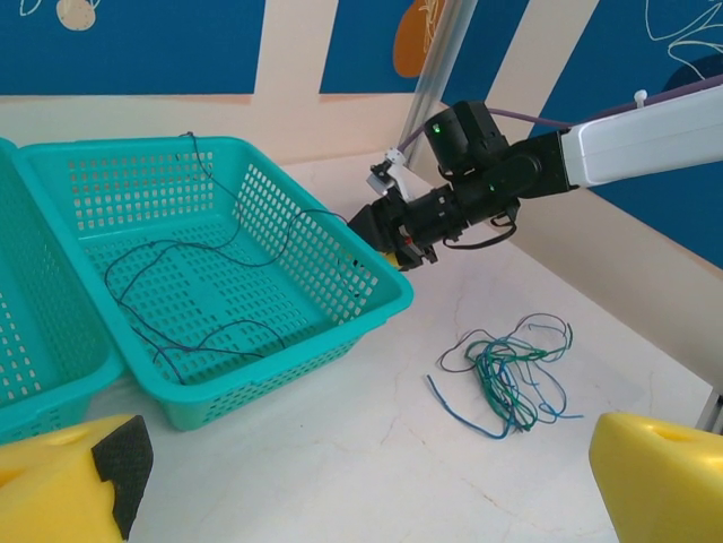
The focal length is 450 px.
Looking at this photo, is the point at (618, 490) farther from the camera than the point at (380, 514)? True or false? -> False.
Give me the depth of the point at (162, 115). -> 0.591 meters.
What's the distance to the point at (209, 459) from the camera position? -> 0.361 meters.
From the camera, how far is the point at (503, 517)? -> 0.392 meters.
